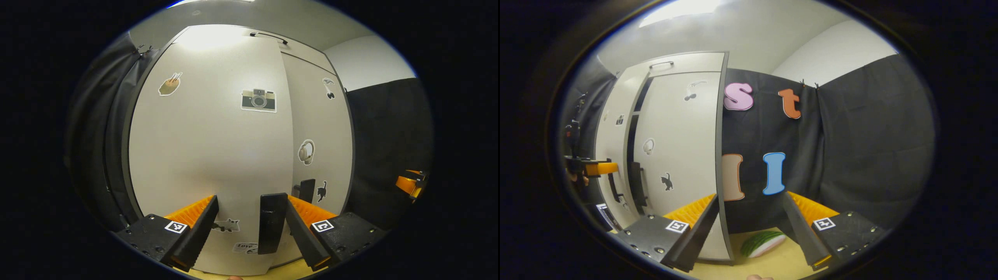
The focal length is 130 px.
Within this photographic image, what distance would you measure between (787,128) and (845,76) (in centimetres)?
68.5

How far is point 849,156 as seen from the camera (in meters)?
0.620

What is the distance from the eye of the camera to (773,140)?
2.467ft

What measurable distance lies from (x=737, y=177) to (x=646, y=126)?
21.73 inches

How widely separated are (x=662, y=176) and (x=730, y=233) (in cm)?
70.7

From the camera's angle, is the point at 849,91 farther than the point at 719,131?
Yes

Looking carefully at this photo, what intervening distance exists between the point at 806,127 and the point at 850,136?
0.327 metres

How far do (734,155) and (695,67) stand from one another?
20.99 inches

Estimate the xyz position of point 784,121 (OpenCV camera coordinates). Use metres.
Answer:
(0.228, -0.159, 0.780)

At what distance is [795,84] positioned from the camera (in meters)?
0.876

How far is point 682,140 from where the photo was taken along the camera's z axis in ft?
0.959

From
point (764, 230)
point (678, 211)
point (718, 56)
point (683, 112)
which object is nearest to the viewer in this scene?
point (678, 211)

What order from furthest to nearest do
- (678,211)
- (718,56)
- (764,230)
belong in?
1. (764,230)
2. (718,56)
3. (678,211)

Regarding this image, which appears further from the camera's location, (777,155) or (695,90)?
(777,155)

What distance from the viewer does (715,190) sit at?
0.960 feet

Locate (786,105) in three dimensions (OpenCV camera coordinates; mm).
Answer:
(253, -292, 795)

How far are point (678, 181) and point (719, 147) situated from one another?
0.153 meters

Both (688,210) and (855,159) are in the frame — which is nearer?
(688,210)

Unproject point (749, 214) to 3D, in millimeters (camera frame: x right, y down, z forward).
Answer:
(-6, 525, 684)

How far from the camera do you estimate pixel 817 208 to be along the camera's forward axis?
9.5 centimetres

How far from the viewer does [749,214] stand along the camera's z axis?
2.248 ft

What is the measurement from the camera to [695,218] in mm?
85

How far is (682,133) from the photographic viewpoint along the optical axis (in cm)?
29.5
